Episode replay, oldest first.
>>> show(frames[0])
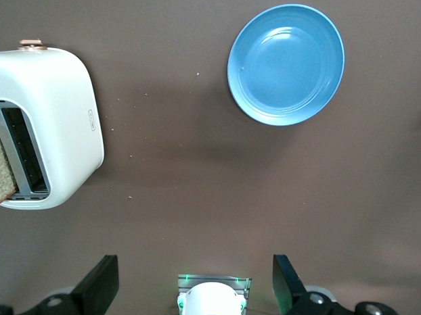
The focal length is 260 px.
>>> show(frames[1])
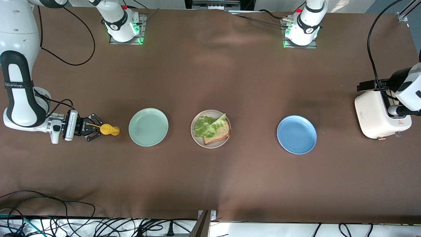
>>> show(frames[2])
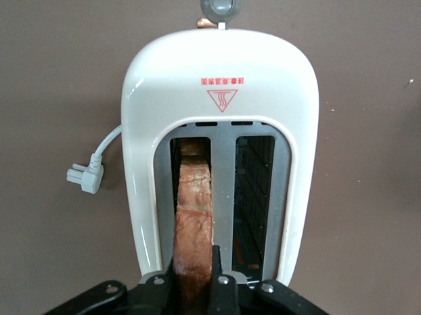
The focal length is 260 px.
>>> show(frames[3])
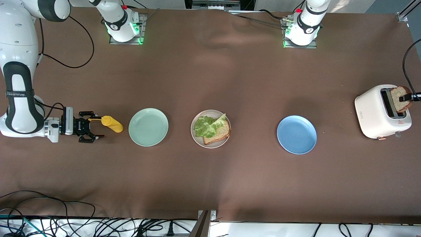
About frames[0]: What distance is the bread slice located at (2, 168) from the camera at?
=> roughly 36.7 cm
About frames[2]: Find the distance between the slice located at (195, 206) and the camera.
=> roughly 14.0 cm
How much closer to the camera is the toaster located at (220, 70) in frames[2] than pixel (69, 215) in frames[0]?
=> 46.2 cm
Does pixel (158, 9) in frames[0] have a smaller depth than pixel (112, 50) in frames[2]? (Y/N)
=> N
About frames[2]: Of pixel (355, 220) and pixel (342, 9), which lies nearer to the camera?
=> pixel (342, 9)
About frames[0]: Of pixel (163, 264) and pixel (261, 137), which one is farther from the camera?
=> pixel (163, 264)
